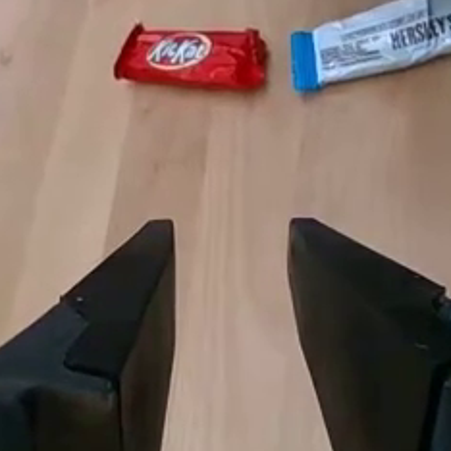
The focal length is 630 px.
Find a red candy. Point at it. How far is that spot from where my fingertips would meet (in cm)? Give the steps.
Where the fingertips would meet: pixel (230, 257), depth ≈ 11.0 cm
Red candy: pixel (195, 58), depth ≈ 32.3 cm
Ahead = object depth - fingertip depth = 32.3 - 11.0 = 21.3 cm
Right of the fingertips ≈ 0.2 cm
Down from the fingertips ≈ -6.5 cm
Total distance = sqrt(ahead^2 + right^2 + down^2) = sqrt(21.3^2 + 0.2^2 + (-6.5)^2) = 22.3 cm
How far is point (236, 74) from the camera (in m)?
0.311
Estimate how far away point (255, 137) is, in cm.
30.3
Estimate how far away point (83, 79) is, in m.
0.366
